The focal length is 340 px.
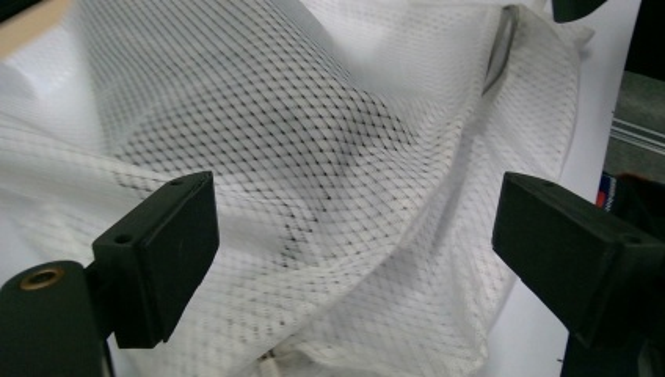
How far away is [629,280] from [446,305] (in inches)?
5.22

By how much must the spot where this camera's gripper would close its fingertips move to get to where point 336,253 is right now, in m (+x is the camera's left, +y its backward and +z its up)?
(0.008, -0.071, -0.028)

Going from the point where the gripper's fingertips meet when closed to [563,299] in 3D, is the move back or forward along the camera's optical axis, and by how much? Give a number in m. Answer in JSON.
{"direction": "back", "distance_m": 0.040}

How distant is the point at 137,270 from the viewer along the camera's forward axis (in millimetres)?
66

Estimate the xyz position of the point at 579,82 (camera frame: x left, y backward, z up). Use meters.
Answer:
(-0.202, -0.276, 0.087)

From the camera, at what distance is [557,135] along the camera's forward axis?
9.87 inches

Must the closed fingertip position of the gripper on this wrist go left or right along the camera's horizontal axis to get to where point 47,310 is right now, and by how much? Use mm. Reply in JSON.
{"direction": "left", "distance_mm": 57}

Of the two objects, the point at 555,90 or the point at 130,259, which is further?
the point at 555,90

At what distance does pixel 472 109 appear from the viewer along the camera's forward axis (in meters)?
0.252

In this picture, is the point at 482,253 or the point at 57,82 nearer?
the point at 482,253

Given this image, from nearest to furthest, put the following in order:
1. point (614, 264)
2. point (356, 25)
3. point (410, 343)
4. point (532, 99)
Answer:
point (614, 264) < point (410, 343) < point (532, 99) < point (356, 25)

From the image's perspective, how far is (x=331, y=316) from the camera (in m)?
0.183

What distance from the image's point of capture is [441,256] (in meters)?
0.202

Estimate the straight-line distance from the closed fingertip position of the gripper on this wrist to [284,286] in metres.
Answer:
0.085

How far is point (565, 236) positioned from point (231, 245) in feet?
0.515

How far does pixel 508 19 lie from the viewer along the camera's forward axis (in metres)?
0.286

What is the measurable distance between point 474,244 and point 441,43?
0.185 m

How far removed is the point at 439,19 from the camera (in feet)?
1.013

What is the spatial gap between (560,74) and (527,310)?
196 millimetres

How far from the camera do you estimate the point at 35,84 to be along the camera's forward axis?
0.939 feet

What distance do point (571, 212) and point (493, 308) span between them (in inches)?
5.19

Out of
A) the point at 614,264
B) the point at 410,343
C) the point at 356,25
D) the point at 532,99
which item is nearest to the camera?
the point at 614,264

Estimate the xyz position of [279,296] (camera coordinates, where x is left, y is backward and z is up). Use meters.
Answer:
(0.027, -0.174, -0.055)

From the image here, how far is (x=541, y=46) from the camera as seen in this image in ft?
0.912

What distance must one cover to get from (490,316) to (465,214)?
62 mm

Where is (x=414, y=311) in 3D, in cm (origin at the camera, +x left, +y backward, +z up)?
(-4.5, -18.6, -6.7)
